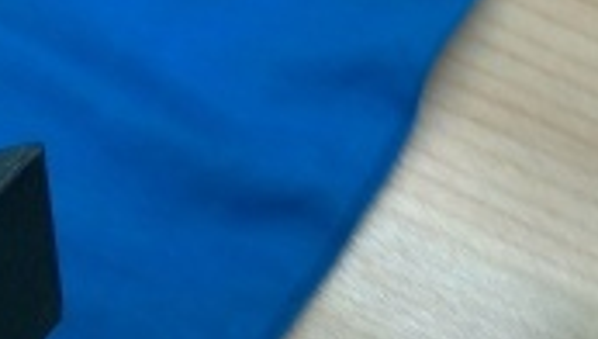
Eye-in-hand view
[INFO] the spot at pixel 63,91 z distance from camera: 147 millimetres
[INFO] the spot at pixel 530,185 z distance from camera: 137 millimetres
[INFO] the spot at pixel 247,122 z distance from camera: 141 millimetres
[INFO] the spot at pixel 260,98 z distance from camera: 143 millimetres
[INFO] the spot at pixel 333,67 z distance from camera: 142 millimetres
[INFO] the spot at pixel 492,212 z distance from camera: 136 millimetres
